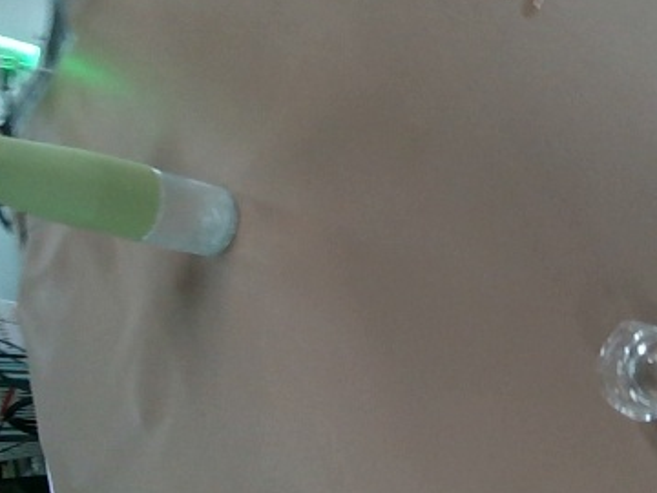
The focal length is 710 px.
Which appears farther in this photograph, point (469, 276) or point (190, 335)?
point (190, 335)

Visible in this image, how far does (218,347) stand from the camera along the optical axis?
28.14 inches

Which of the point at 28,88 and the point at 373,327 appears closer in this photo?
the point at 373,327

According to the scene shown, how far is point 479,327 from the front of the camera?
494mm

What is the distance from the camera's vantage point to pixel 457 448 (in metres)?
0.489

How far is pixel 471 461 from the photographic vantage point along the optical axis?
478mm

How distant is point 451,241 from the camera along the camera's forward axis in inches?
20.68

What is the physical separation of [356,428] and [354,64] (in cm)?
31.5

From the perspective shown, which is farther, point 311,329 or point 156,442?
point 156,442

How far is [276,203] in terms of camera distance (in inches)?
27.01

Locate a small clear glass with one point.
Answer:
(656, 373)

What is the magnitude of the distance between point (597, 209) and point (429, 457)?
0.706 ft

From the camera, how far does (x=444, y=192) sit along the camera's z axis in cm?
54.0

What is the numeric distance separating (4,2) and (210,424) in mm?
733

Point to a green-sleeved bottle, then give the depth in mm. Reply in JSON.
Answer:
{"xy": [99, 196], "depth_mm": 640}

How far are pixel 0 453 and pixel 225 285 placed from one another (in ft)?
3.910

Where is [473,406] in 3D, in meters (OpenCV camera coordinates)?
(0.102, 0.113, 0.485)

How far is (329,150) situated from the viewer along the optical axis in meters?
0.644

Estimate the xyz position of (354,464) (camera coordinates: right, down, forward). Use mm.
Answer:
(21, 174, 557)
